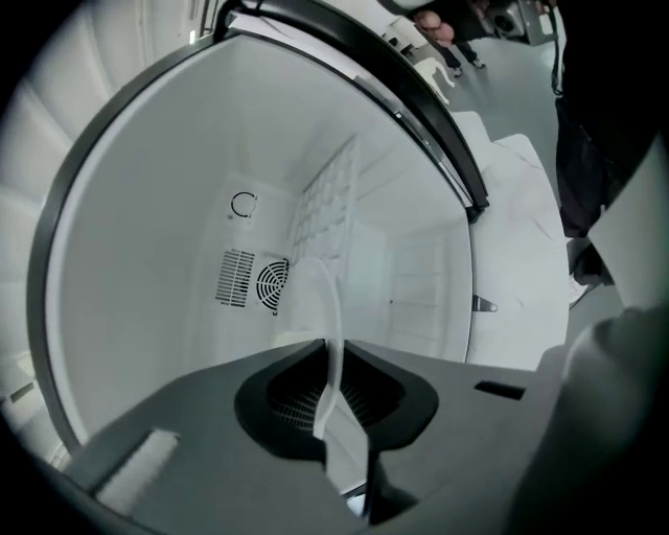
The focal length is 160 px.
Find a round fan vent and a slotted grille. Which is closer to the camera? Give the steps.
Round fan vent: pixel (273, 280), depth ≈ 23.6 cm
Slotted grille: pixel (235, 276), depth ≈ 21.0 cm
Compare the depths: 21.0 < 23.6
Answer: slotted grille
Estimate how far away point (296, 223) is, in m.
0.26
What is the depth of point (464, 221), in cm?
25.6
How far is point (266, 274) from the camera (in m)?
0.23
